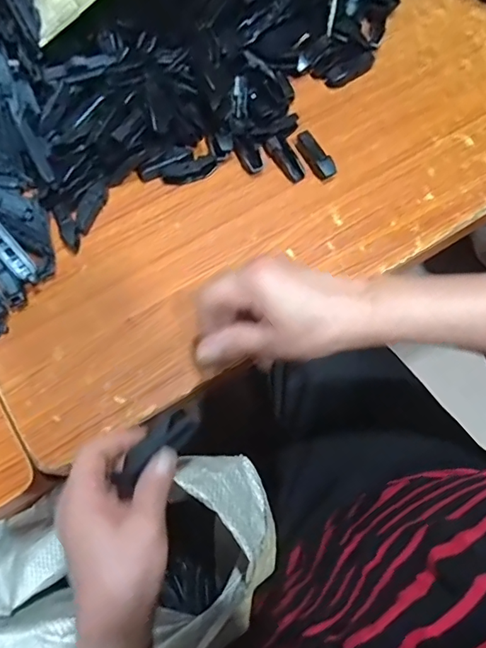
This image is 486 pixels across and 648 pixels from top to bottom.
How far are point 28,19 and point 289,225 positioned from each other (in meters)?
0.293

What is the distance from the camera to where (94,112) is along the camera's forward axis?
484 mm

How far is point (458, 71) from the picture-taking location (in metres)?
0.519

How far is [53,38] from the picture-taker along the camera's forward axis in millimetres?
480

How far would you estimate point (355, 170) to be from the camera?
18.87 inches

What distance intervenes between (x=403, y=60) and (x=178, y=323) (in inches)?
14.39

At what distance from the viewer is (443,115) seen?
501mm

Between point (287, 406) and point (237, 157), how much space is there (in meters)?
0.260

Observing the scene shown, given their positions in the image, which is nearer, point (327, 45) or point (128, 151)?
point (128, 151)

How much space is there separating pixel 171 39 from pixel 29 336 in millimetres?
318

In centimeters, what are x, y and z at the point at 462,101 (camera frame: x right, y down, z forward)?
(22.1, -22.1, 50.6)

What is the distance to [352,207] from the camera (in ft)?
1.531

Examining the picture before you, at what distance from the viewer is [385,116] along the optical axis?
502mm

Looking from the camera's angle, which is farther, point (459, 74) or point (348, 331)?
point (459, 74)

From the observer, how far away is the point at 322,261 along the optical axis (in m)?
0.446

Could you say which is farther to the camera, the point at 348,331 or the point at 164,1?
the point at 164,1

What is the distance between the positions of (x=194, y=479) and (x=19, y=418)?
0.153 meters

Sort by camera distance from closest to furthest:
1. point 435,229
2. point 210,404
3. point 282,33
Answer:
point 435,229 < point 282,33 < point 210,404

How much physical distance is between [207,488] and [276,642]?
130 mm

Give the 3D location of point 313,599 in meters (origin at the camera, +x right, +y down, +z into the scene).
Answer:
(0.050, 0.197, 0.327)

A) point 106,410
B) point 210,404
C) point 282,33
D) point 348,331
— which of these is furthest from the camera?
point 210,404

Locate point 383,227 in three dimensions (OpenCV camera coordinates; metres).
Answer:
(0.130, -0.088, 0.457)

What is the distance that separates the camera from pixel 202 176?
47.9 cm
